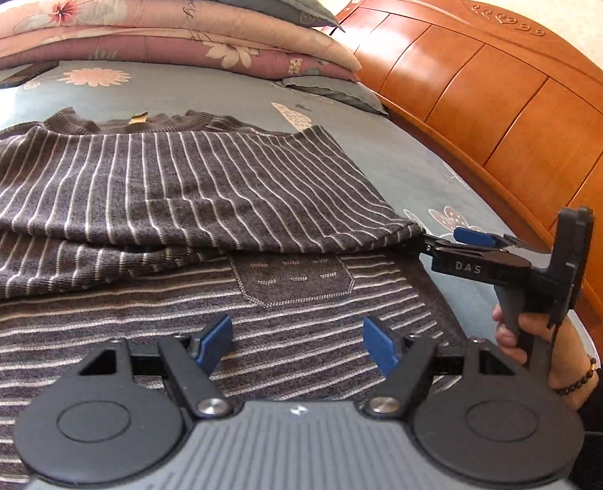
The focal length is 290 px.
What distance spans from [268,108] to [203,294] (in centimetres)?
42.2

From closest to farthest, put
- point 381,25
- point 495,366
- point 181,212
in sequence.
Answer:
point 495,366 < point 181,212 < point 381,25

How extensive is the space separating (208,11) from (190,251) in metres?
0.703

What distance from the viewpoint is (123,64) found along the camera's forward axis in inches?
18.48

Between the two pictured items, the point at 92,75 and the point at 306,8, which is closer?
the point at 92,75

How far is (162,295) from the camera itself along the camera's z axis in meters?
0.158

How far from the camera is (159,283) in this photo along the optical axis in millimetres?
163

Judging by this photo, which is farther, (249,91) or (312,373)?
(249,91)

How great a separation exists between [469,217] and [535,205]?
27.6 cm

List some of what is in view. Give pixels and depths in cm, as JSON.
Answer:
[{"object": "small pocket", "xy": [294, 277], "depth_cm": 20.8}, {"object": "grey-brown striped sweater", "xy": [183, 191], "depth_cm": 22.3}, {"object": "wooden headboard", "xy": [497, 104], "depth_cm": 63.8}, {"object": "blue flowered bed sheet", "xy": [222, 92], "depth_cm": 48.9}]

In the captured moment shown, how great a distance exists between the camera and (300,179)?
0.299 metres

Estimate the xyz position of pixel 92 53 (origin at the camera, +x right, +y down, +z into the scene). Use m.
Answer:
(-0.498, -0.467, 0.448)

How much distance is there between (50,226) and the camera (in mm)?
140

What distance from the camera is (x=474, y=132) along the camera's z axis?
2.299 feet

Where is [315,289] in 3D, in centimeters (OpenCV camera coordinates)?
(1.0, 3.1, 20.7)

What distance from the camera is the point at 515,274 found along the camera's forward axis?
0.589 ft

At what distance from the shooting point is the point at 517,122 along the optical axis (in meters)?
0.594

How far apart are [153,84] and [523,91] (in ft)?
3.073
